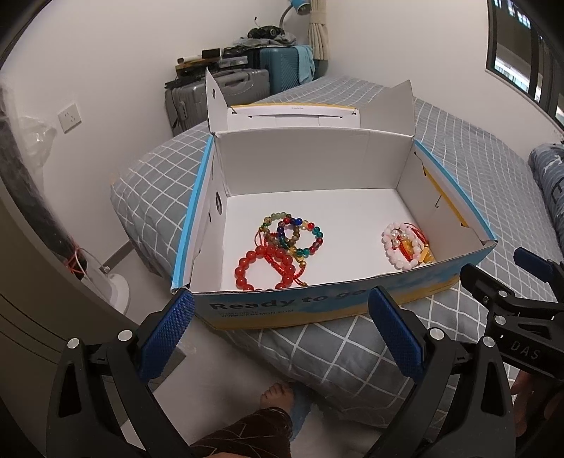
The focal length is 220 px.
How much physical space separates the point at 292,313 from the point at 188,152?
0.444m

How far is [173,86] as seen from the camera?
656 millimetres

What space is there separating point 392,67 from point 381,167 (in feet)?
3.508

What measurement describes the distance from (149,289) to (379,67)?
5.565 feet

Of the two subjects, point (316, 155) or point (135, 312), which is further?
point (135, 312)

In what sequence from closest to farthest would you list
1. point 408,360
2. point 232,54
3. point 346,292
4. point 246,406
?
point 408,360 → point 346,292 → point 246,406 → point 232,54

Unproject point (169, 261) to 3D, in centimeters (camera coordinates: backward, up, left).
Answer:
(-32.1, -4.9, 18.2)

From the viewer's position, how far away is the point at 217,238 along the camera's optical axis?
27.2 centimetres

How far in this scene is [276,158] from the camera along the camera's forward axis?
0.317 meters

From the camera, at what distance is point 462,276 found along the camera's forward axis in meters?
0.117

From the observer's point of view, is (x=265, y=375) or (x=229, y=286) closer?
(x=229, y=286)

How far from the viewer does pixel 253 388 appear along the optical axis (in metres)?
0.617

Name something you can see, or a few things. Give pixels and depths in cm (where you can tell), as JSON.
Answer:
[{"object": "red bead bracelet", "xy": [266, 268]}, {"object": "open cardboard box", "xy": [317, 307], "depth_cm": 18.3}]

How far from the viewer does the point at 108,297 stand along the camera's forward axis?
2.313 ft

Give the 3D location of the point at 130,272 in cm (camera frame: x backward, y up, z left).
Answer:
(-88.2, -20.3, 74.7)

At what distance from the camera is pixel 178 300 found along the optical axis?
0.092m

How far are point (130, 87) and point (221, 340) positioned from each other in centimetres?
109.7

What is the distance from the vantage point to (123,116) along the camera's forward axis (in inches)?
24.67
